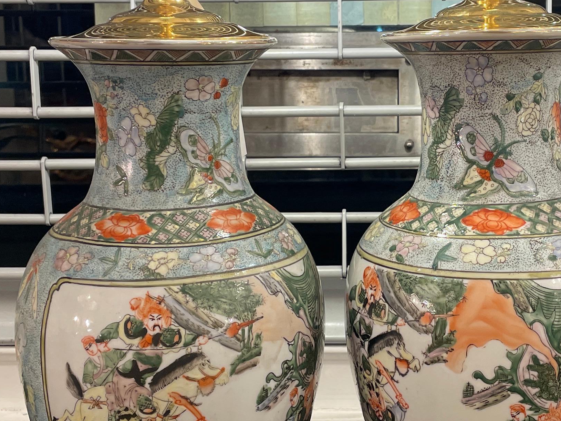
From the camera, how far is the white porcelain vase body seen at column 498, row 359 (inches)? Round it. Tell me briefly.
25 in.
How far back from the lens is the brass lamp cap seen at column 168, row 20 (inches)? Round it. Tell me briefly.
Approximately 26 in.
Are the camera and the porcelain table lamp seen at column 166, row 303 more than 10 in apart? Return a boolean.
True
